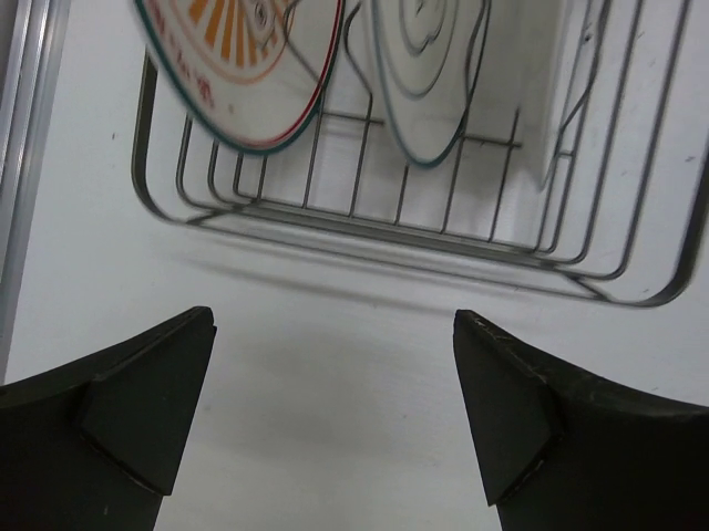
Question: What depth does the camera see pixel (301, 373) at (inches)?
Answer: 12.3 inches

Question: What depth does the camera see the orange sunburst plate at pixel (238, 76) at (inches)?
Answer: 8.4 inches

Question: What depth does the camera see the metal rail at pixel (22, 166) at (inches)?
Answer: 12.4 inches

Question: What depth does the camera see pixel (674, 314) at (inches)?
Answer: 11.7 inches

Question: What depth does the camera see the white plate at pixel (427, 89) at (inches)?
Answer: 9.3 inches

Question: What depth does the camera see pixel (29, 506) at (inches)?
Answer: 2.7 inches

